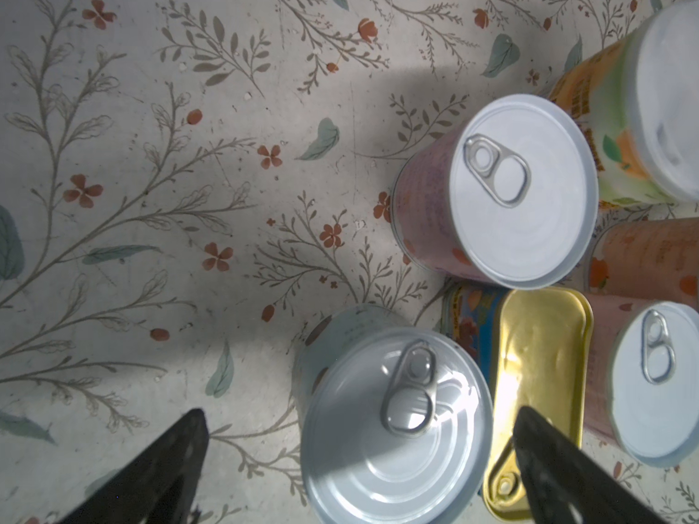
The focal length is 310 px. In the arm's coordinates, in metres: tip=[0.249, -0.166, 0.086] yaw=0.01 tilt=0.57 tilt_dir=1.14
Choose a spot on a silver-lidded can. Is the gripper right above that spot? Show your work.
Silver-lidded can: at (396, 421)
Going straight down, the gripper lands at: (344, 406)
Error right in the picture ≈ 0.019 m
Error up in the picture ≈ -0.008 m
Picture right, in the arm's axes = (cos(yaw), sin(yaw)) = (cos(0.01), sin(0.01)) = (1.000, 0.010)
Picture up, in the arm's axes = (-sin(yaw), cos(yaw)) = (-0.010, 1.000)
Move = error right · picture right + error up · picture up = 0.019 · (1.000, 0.010) + (-0.008) · (-0.010, 1.000) = (0.019, -0.008) m
Target = tip + move = (0.249, -0.166) + (0.019, -0.008) = (0.268, -0.174) m
Distance to move = √(0.019² + (-0.008)²) = 0.021 m
Lined up (within 0.02 m)? 0.021 ≥ 0.02, so no
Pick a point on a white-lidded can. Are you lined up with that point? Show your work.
White-lidded can: at (650, 377)
Going straight down, the gripper lands at: (344, 406)
Error right in the picture ≈ 0.152 m
Error up in the picture ≈ -0.006 m (measured parallel to the ground, though from here the point appears above the landing spot)
Picture right, in the arm's axes = (cos(yaw), sin(yaw)) = (cos(0.01), sin(0.01)) = (1.000, 0.010)
Picture up, in the arm's axes = (-sin(yaw), cos(yaw)) = (-0.010, 1.000)
Move = error right · picture right + error up · picture up = 0.152 · (1.000, 0.010) + (-0.006) · (-0.010, 1.000) = (0.152, -0.004) m
Target = tip + move = (0.249, -0.166) + (0.152, -0.004) = (0.401, -0.170) m
Distance to move = √(0.152² + (-0.004)²) = 0.152 m
Lined up (within 0.02 m)? 0.152 ≥ 0.02, so no
